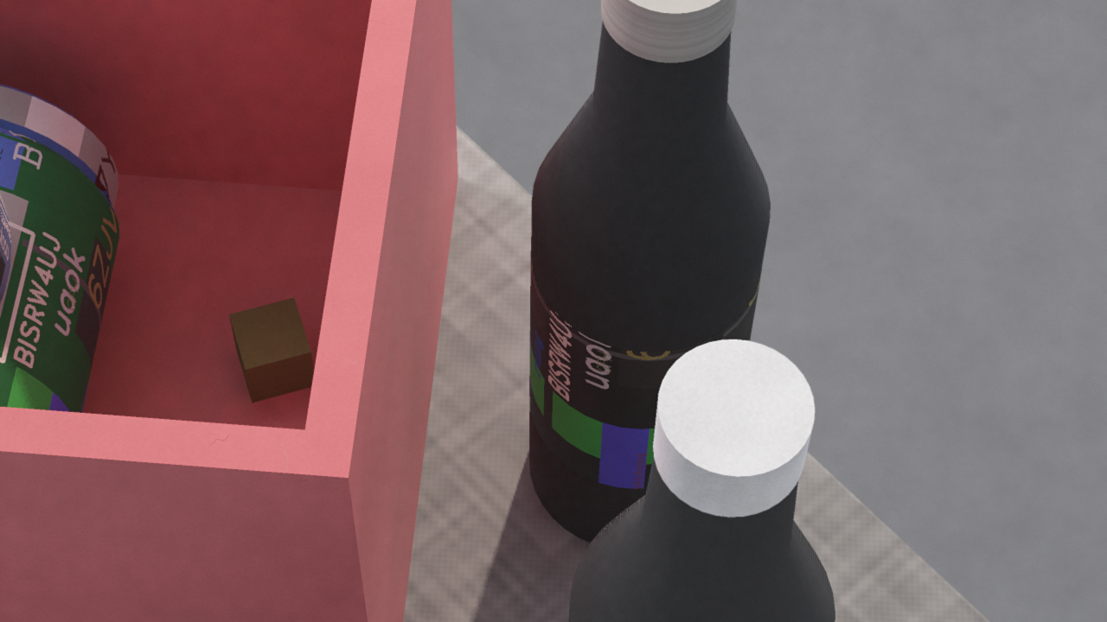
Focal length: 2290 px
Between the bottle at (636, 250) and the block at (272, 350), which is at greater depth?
block

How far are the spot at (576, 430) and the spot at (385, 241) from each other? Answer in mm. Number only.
111

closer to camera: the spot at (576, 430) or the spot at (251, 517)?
spot at (251, 517)

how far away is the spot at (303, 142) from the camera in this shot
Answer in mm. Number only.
718

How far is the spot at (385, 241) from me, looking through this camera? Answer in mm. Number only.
536

